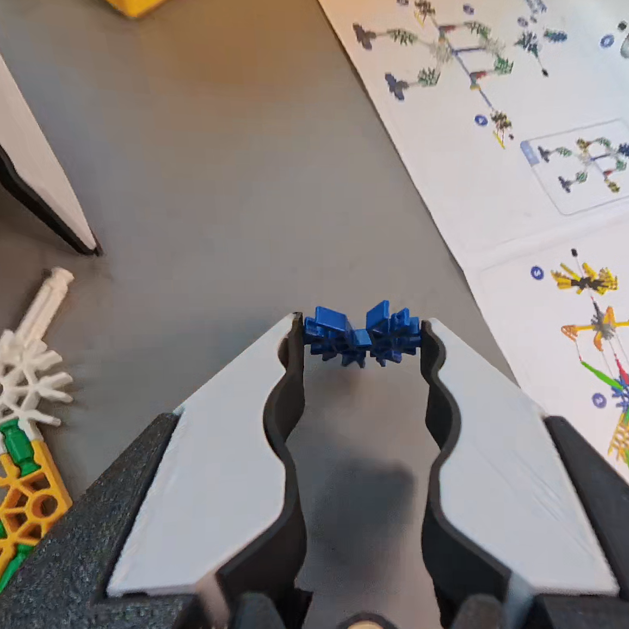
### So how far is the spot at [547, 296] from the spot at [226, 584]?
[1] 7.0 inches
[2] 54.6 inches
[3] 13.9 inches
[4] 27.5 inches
1

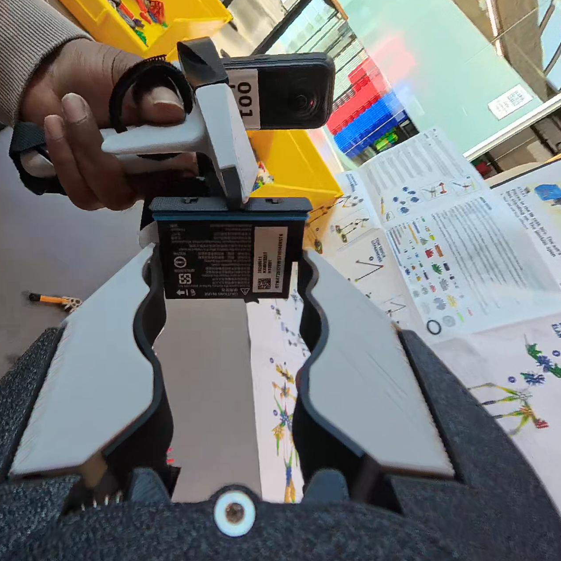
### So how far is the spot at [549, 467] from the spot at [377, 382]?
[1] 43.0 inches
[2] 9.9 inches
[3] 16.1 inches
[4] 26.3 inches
3

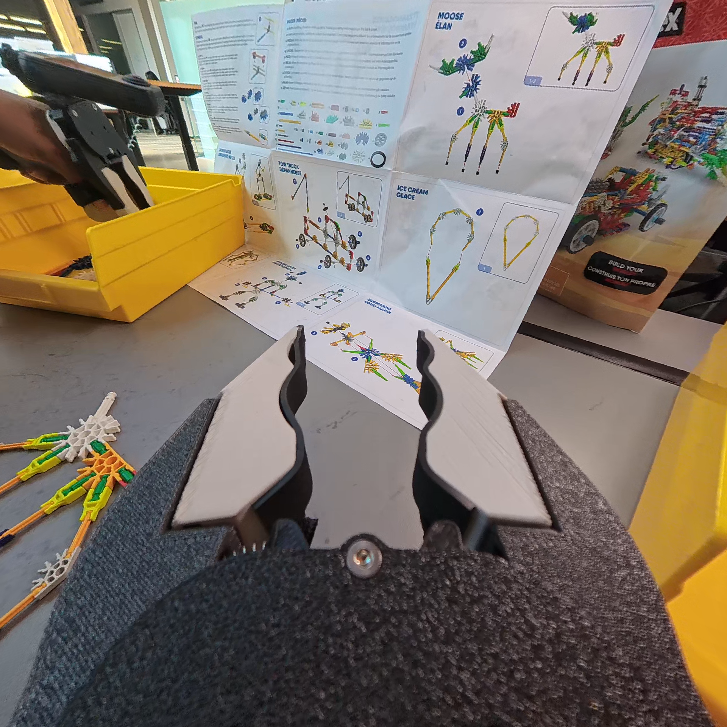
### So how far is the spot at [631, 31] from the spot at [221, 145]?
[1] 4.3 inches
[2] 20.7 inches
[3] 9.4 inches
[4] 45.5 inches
2

